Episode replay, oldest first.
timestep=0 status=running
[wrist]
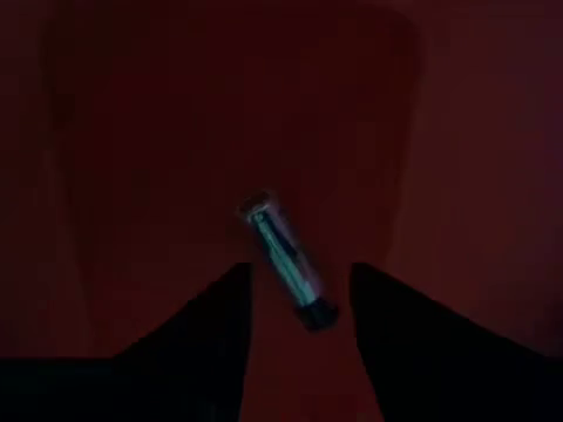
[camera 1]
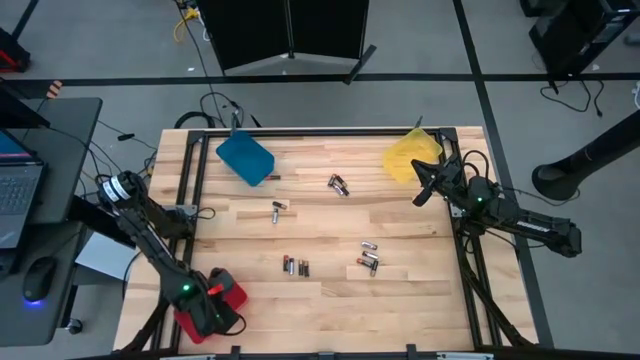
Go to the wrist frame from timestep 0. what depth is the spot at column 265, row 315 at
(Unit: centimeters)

13.3

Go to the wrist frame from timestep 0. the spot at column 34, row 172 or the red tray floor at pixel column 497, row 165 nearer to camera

spot at column 34, row 172

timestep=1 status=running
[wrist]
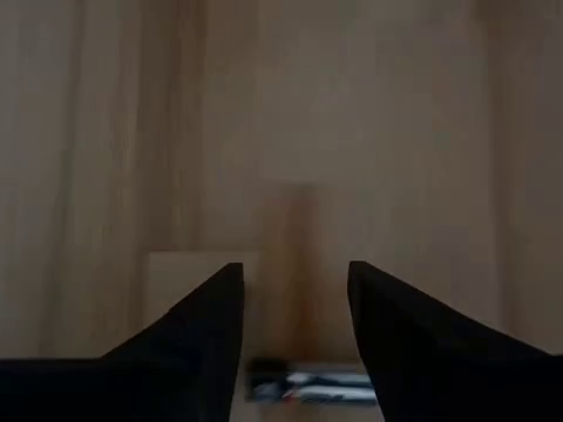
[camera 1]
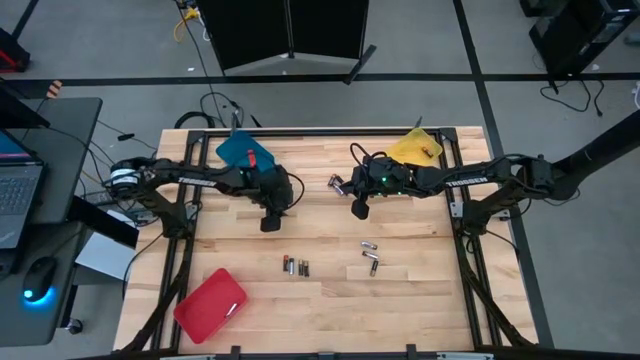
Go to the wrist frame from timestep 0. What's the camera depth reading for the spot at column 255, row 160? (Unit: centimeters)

11.6

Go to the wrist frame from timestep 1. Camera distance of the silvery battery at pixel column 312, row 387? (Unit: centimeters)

12.5

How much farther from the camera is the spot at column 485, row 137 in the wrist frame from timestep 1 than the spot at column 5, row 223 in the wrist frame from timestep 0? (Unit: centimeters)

4.0

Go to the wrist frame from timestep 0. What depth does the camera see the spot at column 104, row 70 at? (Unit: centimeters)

10.0

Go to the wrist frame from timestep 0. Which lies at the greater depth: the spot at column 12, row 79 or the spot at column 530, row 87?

spot at column 530, row 87

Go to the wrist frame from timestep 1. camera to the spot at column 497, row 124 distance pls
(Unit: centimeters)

14.9

